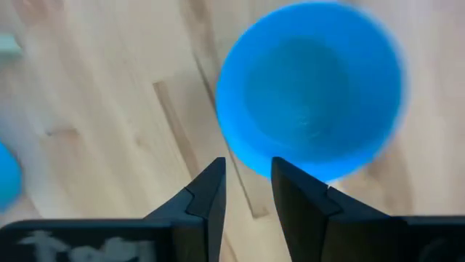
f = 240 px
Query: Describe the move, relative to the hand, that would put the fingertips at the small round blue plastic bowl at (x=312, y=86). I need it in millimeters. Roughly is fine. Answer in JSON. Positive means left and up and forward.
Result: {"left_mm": -57, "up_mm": 20, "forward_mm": 100}
